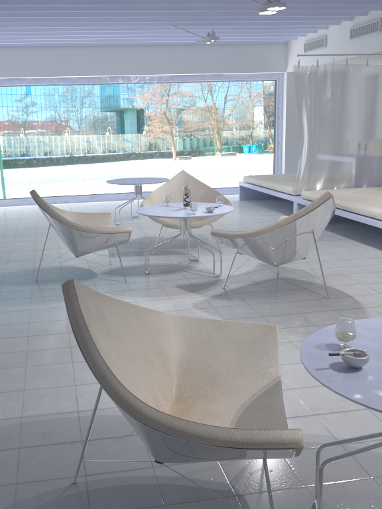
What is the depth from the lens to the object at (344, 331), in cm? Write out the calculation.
Edge pixels: (343, 317), (343, 348)
Real size across the line of sight ~ 10.0 cm
Size in the image = 348 - 317 = 31 px
Focal length ~ 590 px
Depth = focal length * real size / size in the image = 590 * 10.0 / 31 = 190.3 cm
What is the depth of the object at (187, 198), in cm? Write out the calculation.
Edge pixels: (186, 185), (186, 208)
Real size across the line of sight ~ 19.0 cm
Size in the image = 208 - 185 = 23 px
Depth = focal length * real size / size in the image = 590 * 19.0 / 23 = 487.4 cm
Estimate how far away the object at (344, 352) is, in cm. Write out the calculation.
Edge pixels: (329, 352), (364, 353)
Real size across the line of sight ~ 10.4 cm
Size in the image = sqrt((364 - 329)**2 + (353 - 352)**2) = 35 px
Depth = focal length * real size / size in the image = 590 * 10.4 / 35 = 175.3 cm
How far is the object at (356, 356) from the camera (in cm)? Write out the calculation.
Edge pixels: (339, 354), (370, 356)
Real size across the line of sight ~ 9.0 cm
Size in the image = sqrt((370 - 339)**2 + (356 - 354)**2) = 31 px
Depth = focal length * real size / size in the image = 590 * 9.0 / 31 = 171.3 cm
